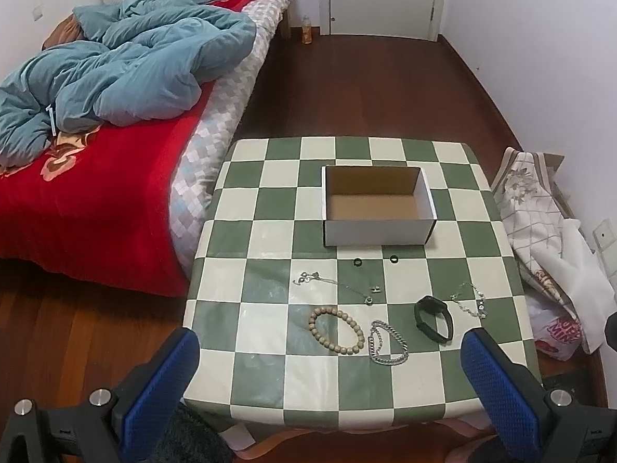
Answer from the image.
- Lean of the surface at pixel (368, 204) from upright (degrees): 89
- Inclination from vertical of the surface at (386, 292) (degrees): 90
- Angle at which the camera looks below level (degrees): 55
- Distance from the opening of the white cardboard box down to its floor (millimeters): 70
